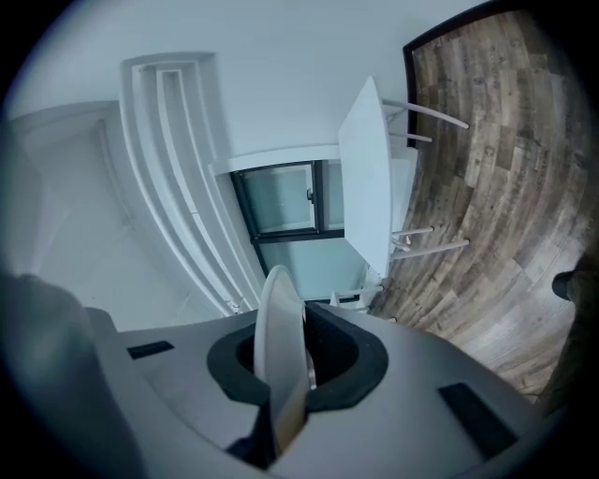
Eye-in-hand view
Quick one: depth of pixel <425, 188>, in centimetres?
92.5 cm.

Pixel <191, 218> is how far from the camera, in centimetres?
98.8 cm.

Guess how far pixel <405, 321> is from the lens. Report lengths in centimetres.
124.7 cm.

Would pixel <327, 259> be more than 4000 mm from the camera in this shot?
Nope.

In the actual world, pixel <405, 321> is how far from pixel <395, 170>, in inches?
64.6 in.

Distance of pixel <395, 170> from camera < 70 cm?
Nope.

